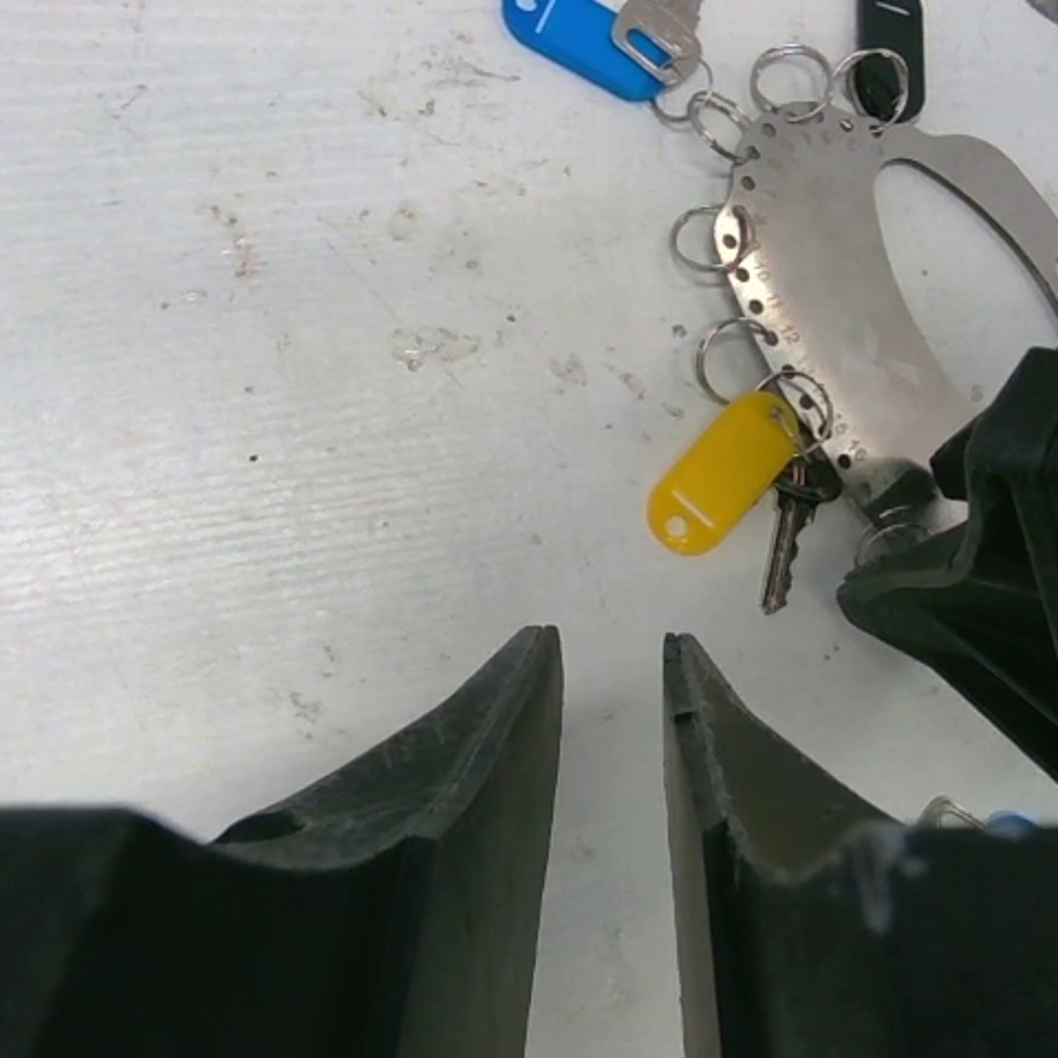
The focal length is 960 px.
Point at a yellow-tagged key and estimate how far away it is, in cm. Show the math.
Position in the image: (715, 483)
Opposite edges: (661, 542), (787, 403)
Size in the image = √((787 - 661)² + (542 - 403)²) = 188 px
Physical size ≈ 5.1 cm
Distance from the camera = focal length · physical size / size in the image = 960 · 5.1 / 188 = 26.0 cm
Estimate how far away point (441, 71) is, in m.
0.247
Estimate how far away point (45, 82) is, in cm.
21.8
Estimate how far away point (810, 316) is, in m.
0.265
